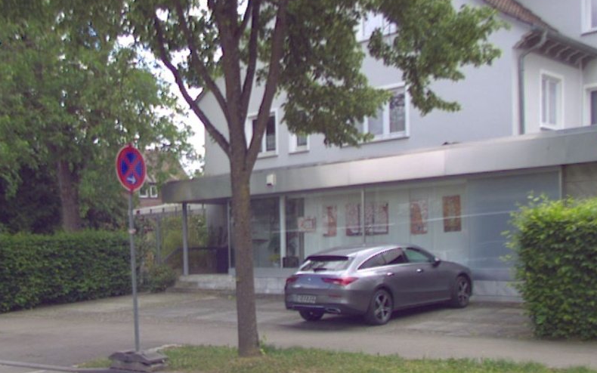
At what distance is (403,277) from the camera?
48.3 feet

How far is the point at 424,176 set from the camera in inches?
713

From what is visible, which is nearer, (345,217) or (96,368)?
(96,368)

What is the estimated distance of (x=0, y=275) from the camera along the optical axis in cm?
1937

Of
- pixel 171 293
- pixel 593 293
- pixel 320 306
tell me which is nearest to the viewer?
pixel 593 293

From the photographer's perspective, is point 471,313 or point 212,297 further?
point 212,297

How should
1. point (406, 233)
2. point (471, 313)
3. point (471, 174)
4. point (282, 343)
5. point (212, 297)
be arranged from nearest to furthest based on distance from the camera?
point (282, 343), point (471, 313), point (471, 174), point (406, 233), point (212, 297)

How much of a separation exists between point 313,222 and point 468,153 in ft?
16.4

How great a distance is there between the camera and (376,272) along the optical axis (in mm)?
14314

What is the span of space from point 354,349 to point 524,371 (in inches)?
116

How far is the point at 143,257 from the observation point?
2458 centimetres

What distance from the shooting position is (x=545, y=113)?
21.3 m

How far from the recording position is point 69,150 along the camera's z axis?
78.3 ft

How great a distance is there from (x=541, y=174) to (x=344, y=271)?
17.2 feet

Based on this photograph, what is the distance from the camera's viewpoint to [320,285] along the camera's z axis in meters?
13.8

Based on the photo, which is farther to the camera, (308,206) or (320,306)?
(308,206)

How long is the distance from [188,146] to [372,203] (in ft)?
37.1

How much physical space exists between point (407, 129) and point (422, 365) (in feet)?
41.5

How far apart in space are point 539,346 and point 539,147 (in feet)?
20.3

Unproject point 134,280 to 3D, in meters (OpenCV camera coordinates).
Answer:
(-5.30, 2.95, 23.90)

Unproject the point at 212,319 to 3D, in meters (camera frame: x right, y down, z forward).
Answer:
(-1.85, 2.80, 16.20)

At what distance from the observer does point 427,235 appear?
18748 mm

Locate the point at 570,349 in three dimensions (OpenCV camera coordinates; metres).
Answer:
(3.51, 2.12, 10.56)
